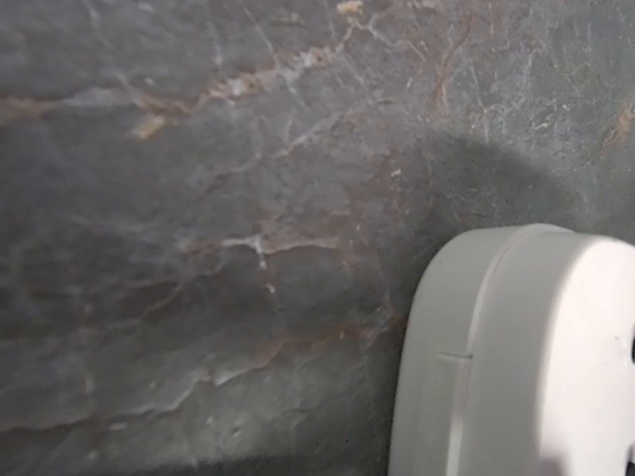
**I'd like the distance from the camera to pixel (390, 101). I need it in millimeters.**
~111 mm.

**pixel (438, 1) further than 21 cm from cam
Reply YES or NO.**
NO.

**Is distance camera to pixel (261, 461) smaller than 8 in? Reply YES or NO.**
YES.

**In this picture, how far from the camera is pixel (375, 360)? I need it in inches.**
~4.3 in.

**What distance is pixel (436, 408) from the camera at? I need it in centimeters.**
~10.0 cm.

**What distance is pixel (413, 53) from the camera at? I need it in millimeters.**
~115 mm.

